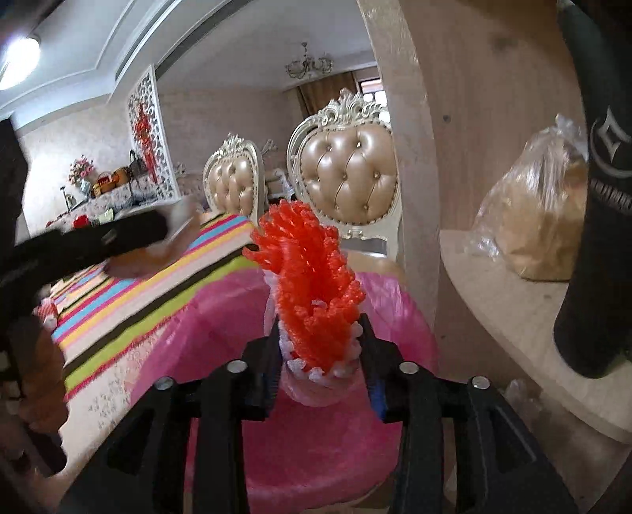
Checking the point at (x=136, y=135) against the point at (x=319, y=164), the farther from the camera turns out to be the point at (x=136, y=135).
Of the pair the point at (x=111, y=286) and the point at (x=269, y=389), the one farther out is the point at (x=111, y=286).
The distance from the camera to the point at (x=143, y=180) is 231.9cm.
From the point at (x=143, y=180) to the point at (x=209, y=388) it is 327.1cm.
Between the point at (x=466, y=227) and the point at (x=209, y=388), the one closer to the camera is the point at (x=209, y=388).
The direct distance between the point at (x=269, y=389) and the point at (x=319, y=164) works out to 91.6cm.
